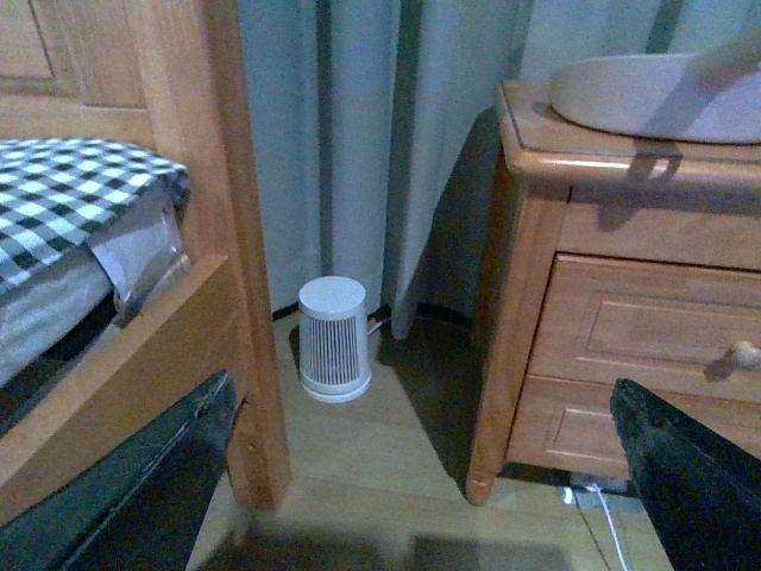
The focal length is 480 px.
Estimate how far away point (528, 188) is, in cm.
40.4
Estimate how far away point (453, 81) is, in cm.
71.5
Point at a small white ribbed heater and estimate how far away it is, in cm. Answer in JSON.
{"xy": [333, 338], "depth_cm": 78.3}
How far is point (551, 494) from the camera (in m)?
0.676
